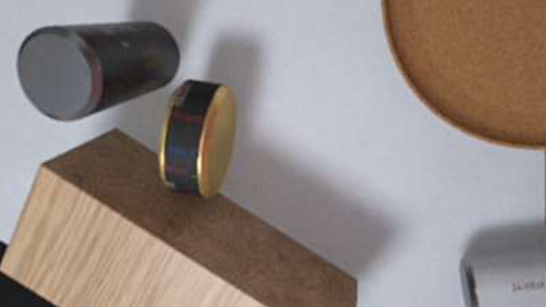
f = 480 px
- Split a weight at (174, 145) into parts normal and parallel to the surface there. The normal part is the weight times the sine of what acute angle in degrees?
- 83°
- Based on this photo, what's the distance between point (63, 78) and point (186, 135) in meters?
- 0.084 meters
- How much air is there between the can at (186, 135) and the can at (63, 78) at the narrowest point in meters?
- 0.017 meters
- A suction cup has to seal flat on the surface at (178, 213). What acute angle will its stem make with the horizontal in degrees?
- 0°
